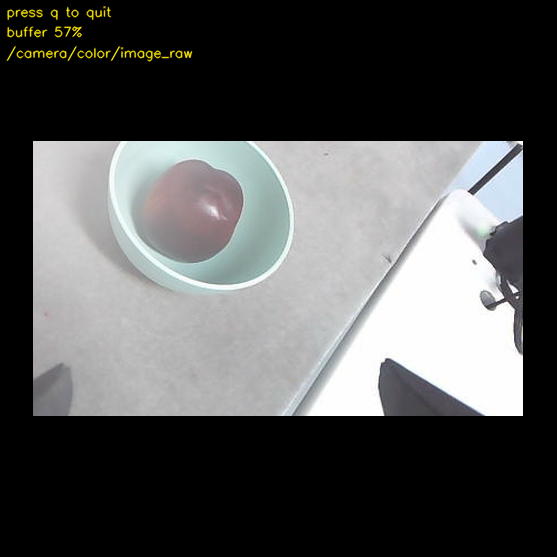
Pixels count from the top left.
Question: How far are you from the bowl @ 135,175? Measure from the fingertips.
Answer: 23 centimeters

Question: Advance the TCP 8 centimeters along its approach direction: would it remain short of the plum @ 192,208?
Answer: yes

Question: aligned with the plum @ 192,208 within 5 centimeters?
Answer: yes

